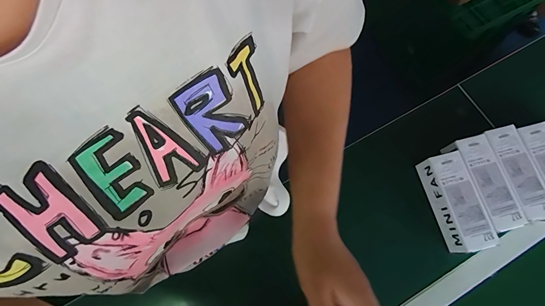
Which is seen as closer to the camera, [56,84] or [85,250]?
[56,84]

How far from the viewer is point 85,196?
0.18 meters

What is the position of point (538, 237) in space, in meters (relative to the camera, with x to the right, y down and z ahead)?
(0.474, 0.150, 0.554)

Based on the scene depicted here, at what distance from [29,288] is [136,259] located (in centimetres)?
5.9

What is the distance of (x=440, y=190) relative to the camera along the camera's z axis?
56.8 cm

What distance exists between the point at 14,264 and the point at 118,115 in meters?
0.10

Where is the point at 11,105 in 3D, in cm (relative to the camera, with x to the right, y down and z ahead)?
(-13.2, -2.4, 15.8)

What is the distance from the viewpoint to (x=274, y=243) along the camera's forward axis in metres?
0.59

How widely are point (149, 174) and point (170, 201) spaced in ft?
0.07

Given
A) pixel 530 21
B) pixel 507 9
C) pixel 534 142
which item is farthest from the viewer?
pixel 530 21

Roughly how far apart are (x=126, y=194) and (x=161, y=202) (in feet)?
0.07

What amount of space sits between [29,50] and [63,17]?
23 mm

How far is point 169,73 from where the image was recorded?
0.17m

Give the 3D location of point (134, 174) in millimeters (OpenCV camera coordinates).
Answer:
(-86, 14, 193)

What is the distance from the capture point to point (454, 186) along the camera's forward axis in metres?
0.56

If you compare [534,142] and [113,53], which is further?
[534,142]

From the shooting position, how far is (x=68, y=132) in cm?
17.4

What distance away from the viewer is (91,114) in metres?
0.18

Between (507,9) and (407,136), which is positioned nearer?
(407,136)

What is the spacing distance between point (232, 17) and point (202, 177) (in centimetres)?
10.0

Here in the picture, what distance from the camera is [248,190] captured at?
0.31 metres

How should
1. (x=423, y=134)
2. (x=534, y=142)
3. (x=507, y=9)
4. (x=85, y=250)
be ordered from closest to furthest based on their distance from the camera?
(x=85, y=250), (x=534, y=142), (x=423, y=134), (x=507, y=9)

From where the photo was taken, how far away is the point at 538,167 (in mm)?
569
